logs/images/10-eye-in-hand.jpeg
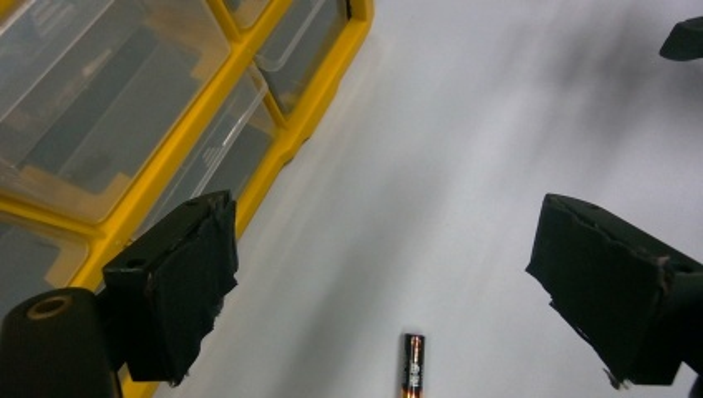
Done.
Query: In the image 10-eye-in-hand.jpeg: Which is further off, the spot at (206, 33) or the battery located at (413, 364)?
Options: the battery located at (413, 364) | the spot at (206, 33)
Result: the battery located at (413, 364)
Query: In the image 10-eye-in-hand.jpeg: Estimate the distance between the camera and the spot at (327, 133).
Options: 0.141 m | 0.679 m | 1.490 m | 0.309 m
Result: 0.309 m
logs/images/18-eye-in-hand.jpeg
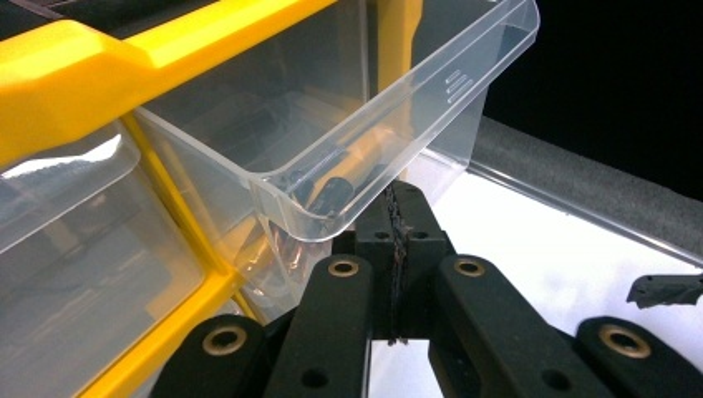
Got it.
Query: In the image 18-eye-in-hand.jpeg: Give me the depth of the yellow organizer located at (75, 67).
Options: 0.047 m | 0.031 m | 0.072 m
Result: 0.072 m
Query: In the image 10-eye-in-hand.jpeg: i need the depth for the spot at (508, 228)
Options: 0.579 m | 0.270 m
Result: 0.270 m
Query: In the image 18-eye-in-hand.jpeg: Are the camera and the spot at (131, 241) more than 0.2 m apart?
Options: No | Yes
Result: No
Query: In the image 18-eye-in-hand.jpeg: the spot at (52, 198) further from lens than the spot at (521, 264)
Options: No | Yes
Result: No
